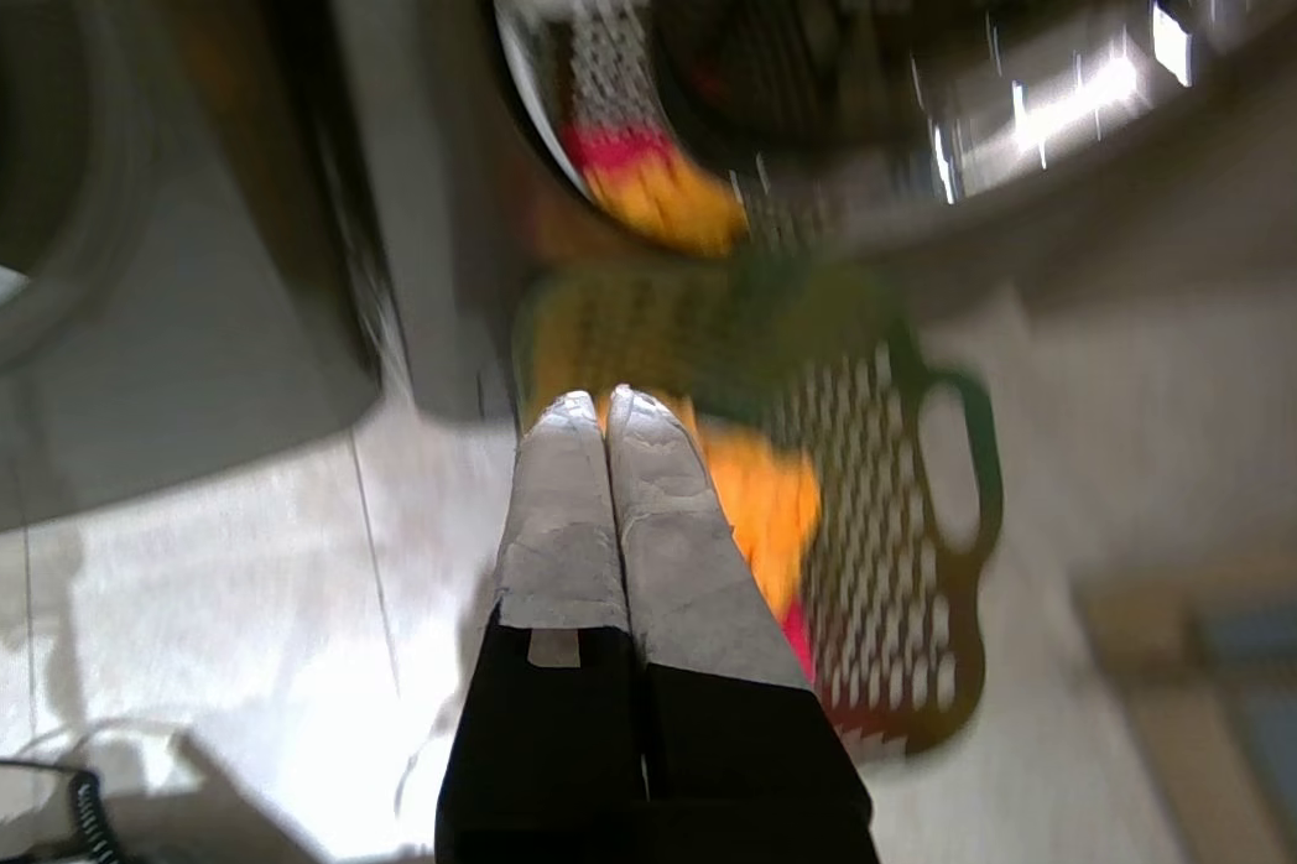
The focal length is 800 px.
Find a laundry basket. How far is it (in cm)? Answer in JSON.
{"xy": [772, 338], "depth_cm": 70.2}
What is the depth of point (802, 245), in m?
0.592
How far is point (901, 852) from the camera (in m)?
0.735
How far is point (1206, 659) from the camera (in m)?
0.703
